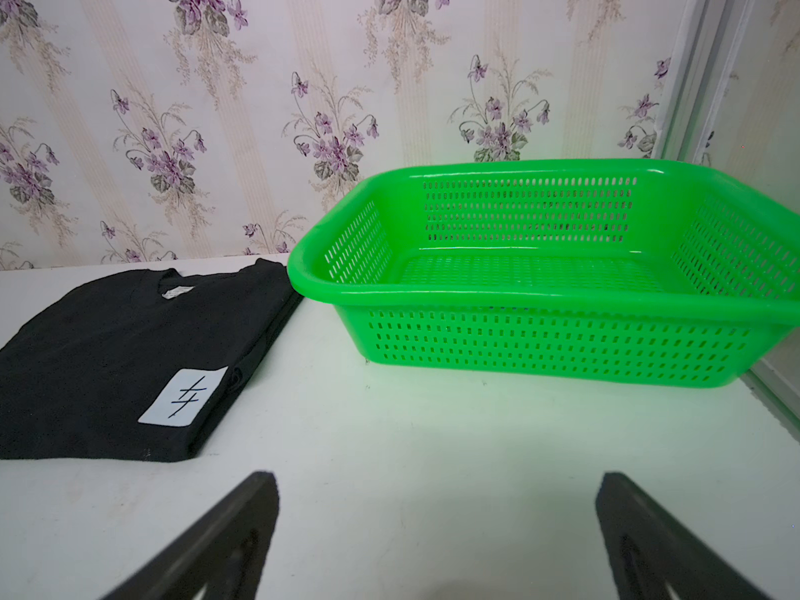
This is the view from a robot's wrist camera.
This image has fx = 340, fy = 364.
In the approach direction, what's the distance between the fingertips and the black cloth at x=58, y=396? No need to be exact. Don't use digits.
Fourteen centimetres
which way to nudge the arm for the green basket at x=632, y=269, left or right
Right
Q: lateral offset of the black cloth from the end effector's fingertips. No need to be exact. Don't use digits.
Thirty centimetres to the left
